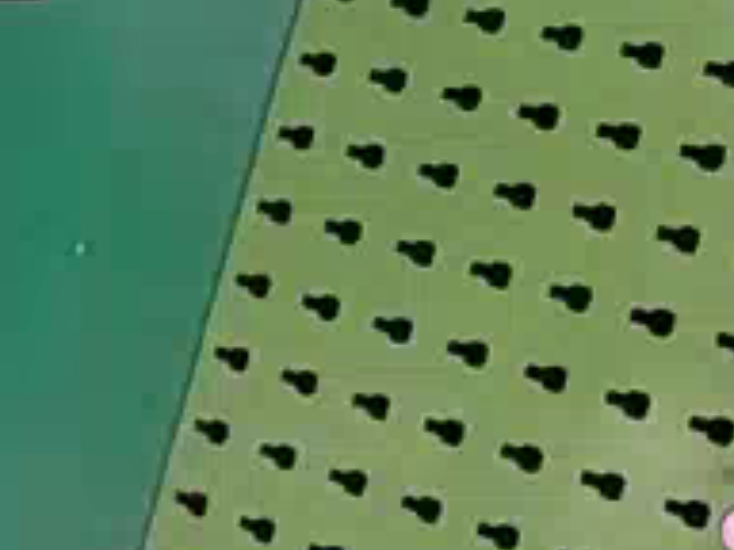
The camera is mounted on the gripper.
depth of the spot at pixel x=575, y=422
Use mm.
503 mm.

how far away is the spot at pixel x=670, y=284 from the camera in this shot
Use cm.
49.0 cm.

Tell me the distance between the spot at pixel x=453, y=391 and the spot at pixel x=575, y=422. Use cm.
8.1 cm.

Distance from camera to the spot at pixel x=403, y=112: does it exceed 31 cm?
Yes.

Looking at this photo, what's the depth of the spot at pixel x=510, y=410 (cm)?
51.8 cm.

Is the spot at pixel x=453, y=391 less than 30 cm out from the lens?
No.

